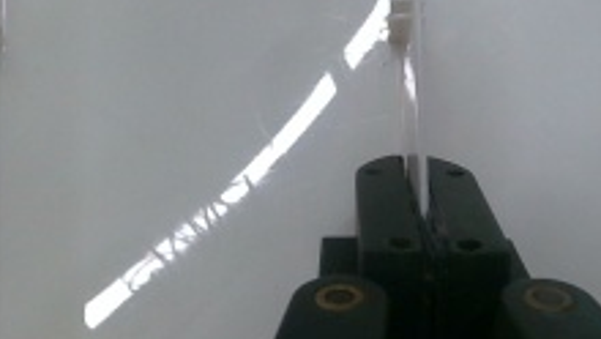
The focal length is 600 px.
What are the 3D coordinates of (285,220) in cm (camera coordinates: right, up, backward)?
(-0.4, -1.5, -17.8)

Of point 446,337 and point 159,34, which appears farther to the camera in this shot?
point 159,34

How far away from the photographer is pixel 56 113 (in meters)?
0.190

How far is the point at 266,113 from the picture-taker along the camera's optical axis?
180 mm

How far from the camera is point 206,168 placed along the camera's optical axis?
0.182 m

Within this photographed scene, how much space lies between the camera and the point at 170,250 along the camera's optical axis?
18.3cm

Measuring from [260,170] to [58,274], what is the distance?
0.070 m

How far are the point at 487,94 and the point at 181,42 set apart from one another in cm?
9.2

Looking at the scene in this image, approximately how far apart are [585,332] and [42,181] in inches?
6.55

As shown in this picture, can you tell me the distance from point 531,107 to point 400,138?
0.039 metres

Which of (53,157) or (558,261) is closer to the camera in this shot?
(558,261)

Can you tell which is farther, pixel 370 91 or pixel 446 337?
pixel 370 91

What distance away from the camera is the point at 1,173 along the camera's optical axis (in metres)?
0.191

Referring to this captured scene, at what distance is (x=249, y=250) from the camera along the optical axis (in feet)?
0.587

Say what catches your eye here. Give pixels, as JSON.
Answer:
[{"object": "thin clear divider", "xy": [411, 94]}]

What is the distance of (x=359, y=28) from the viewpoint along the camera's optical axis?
17.7 centimetres

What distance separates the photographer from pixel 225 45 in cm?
18.3

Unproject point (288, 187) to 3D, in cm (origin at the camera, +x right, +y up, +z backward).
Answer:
(-0.3, -0.5, -17.8)
